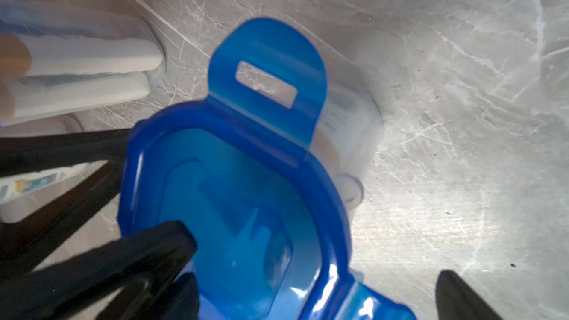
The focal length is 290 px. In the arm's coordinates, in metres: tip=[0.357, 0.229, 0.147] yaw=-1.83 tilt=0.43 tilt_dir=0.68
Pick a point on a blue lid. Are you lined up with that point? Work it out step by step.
Blue lid: at (222, 168)
Spot straight below the gripper: (319, 286)
Error right in the picture ≈ -0.028 m
Error up in the picture ≈ 0.037 m
Picture right, in the arm's axes = (cos(yaw), sin(yaw)) = (cos(-1.83), sin(-1.83)) = (-0.256, -0.967)
Picture up, in the arm's axes = (-sin(yaw), cos(yaw)) = (0.967, -0.256)
Move = error right · picture right + error up · picture up = -0.028 · (-0.256, -0.967) + 0.037 · (0.967, -0.256) = (0.043, 0.018) m
New position = tip + move = (0.357, 0.229) + (0.043, 0.018) = (0.400, 0.247) m
Distance to move = √(0.043² + 0.018²) = 0.047 m
Lined up (within 0.02 m)? 0.047 ≥ 0.02, so no
